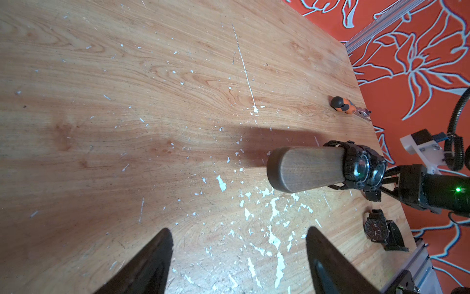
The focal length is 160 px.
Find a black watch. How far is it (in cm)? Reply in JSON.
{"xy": [381, 230], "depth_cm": 34.9}
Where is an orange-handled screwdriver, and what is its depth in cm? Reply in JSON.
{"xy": [341, 104], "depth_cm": 44.1}
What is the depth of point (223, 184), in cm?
22.1
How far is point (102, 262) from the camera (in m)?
0.141
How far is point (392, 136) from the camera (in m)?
0.620
